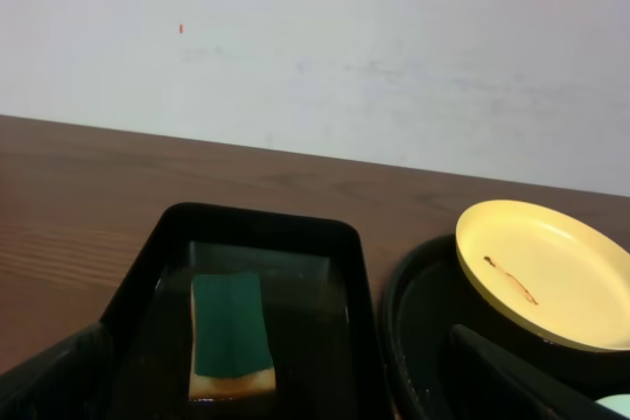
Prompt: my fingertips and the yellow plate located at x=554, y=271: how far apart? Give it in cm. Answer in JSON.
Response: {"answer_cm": 40.5}

